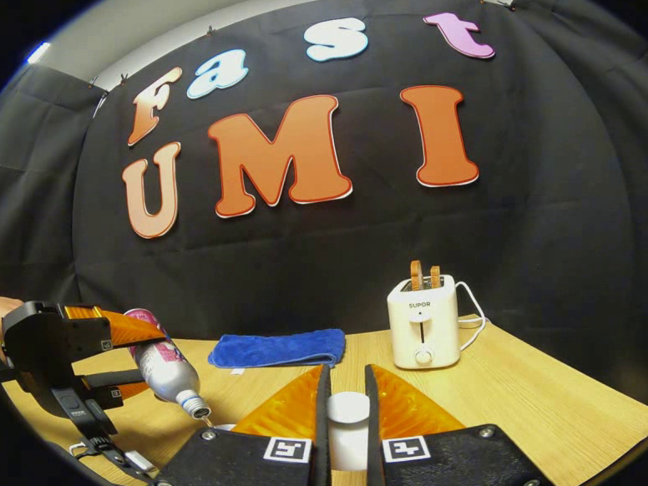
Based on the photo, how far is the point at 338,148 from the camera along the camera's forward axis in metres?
0.602

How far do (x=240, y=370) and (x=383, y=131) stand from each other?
71.0 cm

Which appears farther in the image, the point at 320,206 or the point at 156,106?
the point at 156,106

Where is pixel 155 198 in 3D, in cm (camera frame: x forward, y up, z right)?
(71.0, 16.1, -53.2)

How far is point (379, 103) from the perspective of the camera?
576 millimetres

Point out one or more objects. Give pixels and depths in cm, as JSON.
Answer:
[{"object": "toaster", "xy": [422, 322], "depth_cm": 38.2}, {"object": "white lid", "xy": [347, 410], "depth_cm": 9.5}, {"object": "wooden table", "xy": [526, 410], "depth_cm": 19.4}, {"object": "blue cloth", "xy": [278, 348], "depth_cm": 57.9}]

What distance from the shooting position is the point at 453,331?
1.219ft

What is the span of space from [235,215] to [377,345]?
19.37 inches

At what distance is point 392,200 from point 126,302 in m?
0.951

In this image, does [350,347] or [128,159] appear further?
[128,159]

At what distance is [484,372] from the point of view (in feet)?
1.053

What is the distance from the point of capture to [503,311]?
1.752 feet

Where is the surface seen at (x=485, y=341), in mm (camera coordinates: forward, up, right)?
(420, -220, 314)

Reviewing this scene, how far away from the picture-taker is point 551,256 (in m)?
0.473

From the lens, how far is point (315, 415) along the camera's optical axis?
8.8 cm

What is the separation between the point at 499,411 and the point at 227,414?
0.413m

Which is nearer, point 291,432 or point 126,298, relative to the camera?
point 291,432

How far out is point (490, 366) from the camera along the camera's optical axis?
1.089 feet
